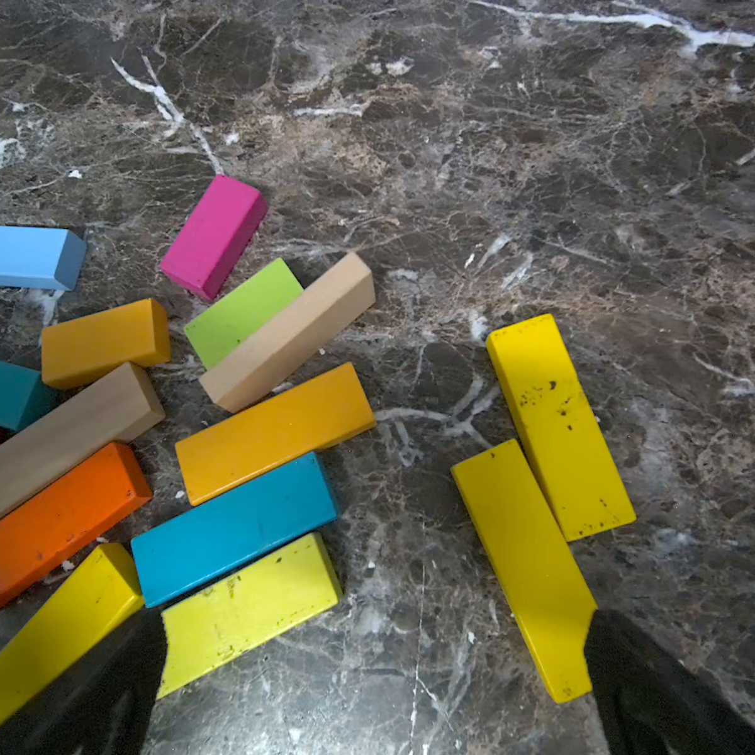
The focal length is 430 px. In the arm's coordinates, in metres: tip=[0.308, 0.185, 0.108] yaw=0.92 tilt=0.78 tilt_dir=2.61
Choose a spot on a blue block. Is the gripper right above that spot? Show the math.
Blue block: pixel (241, 525)
Spot straight below the gripper: (399, 583)
Error right in the image ≈ -0.068 m
Error up in the image ≈ 0.022 m
Image right, in the arm's axes = (cos(yaw), sin(yaw)) = (cos(0.92), sin(0.92)) = (0.606, 0.796)
Image up, in the arm's axes = (-sin(yaw), cos(yaw)) = (-0.796, 0.606)
Move = error right × image right + error up × image up = -0.068 × (0.606, 0.796) + 0.022 × (-0.796, 0.606) = (-0.059, -0.041) m
Goal = tip + move = (0.308, 0.185) + (-0.059, -0.041) = (0.249, 0.144) m
Length of the move = √((-0.059)² + (-0.041)²) = 0.072 m
Lined up (within 0.02 m)? 0.072 ≥ 0.02, so no
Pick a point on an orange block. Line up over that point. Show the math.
Orange block: pixel (102, 491)
Spot straight below the gripper: (399, 583)
Error right in the image ≈ -0.138 m
Error up in the image ≈ 0.036 m
Image right, in the arm's axes = (cos(yaw), sin(yaw)) = (cos(0.92), sin(0.92)) = (0.606, 0.796)
Image up, in the arm's axes = (-sin(yaw), cos(yaw)) = (-0.796, 0.606)
Move = error right × image right + error up × image up = -0.138 × (0.606, 0.796) + 0.036 × (-0.796, 0.606) = (-0.112, -0.088) m
Goal = tip + move = (0.308, 0.185) + (-0.112, -0.088) = (0.196, 0.097) m
Length of the move = √((-0.112)² + (-0.088)²) = 0.142 m
Lined up already (within 0.02 m)? 0.142 ≥ 0.02, so no
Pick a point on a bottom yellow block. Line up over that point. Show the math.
Bottom yellow block: pixel (98, 596)
Spot straight below the gripper: (399, 583)
Error right in the image ≈ -0.131 m
Error up in the image ≈ -0.006 m
Image right, in the arm's axes = (cos(yaw), sin(yaw)) = (cos(0.92), sin(0.92)) = (0.606, 0.796)
Image up, in the arm's axes = (-sin(yaw), cos(yaw)) = (-0.796, 0.606)
Move = error right × image right + error up × image up = -0.131 × (0.606, 0.796) + (-0.006) × (-0.796, 0.606) = (-0.075, -0.108) m
Goal = tip + move = (0.308, 0.185) + (-0.075, -0.108) = (0.233, 0.077) m
Length of the move = √((-0.075)² + (-0.108)²) = 0.131 m
Lined up already (within 0.02 m)? 0.131 ≥ 0.02, so no
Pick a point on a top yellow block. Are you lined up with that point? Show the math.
Top yellow block: pixel (572, 462)
Spot straight below the gripper: (399, 583)
Error right in the image ≈ 0.075 m
Error up in the image ≈ 0.047 m
Image right, in the arm's axes = (cos(yaw), sin(yaw)) = (cos(0.92), sin(0.92)) = (0.606, 0.796)
Image up, in the arm's axes = (-sin(yaw), cos(yaw)) = (-0.796, 0.606)
Move = error right × image right + error up × image up = 0.075 × (0.606, 0.796) + 0.047 × (-0.796, 0.606) = (0.008, 0.088) m
Goal = tip + move = (0.308, 0.185) + (0.008, 0.088) = (0.316, 0.273) m
Length of the move = √(0.008² + 0.088²) = 0.088 m
Lined up (within 0.02 m)? 0.088 ≥ 0.02, so no
